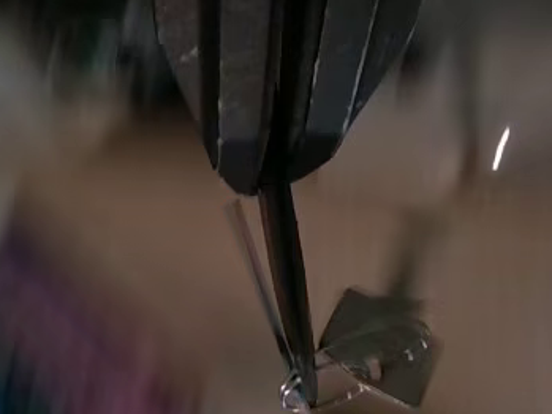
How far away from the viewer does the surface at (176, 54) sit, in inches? 3.0 inches
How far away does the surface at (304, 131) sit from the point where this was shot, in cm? 8.7 centimeters
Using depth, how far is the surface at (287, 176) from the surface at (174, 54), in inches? 1.1 inches
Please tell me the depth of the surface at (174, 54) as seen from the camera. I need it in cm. 7.7 centimeters
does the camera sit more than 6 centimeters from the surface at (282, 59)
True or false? True
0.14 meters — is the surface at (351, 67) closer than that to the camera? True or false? True
